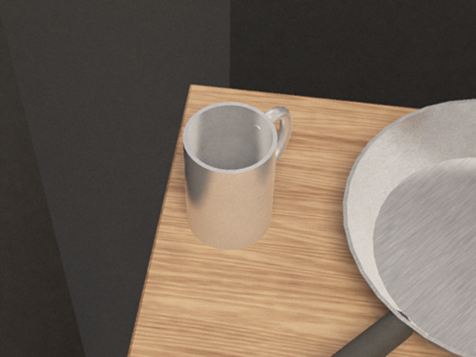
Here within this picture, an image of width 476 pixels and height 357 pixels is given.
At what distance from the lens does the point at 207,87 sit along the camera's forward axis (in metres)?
0.80

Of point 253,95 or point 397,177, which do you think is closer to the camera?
point 397,177

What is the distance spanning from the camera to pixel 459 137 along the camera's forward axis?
29.19 inches

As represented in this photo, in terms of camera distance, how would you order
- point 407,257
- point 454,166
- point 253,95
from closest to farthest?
point 407,257 → point 454,166 → point 253,95

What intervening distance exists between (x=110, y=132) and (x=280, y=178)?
1284 mm

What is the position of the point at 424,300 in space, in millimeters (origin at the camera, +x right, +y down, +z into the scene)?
(136, 88, 665)

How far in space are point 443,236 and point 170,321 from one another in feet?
0.72

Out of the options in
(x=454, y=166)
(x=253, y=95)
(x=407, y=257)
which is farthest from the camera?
(x=253, y=95)

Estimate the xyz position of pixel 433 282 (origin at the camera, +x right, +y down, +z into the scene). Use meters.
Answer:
(0.145, 0.077, 0.674)

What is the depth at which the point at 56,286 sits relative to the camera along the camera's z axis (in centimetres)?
107.5

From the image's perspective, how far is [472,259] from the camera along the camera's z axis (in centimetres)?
68.7

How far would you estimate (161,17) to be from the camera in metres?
2.21

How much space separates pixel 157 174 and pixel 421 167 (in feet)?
3.97

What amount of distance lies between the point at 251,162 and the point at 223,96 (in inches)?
4.35

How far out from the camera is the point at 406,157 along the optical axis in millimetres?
730

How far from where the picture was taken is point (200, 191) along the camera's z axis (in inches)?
25.54

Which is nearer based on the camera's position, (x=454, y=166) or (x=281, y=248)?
(x=281, y=248)

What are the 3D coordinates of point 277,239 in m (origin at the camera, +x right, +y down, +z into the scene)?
(0.031, 0.047, 0.701)

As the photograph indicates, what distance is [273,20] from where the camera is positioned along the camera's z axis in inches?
46.35

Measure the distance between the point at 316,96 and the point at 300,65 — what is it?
0.205 feet

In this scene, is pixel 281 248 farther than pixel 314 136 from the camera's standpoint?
No

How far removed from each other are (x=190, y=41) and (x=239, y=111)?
1.53m

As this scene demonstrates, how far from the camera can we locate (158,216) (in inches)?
72.56
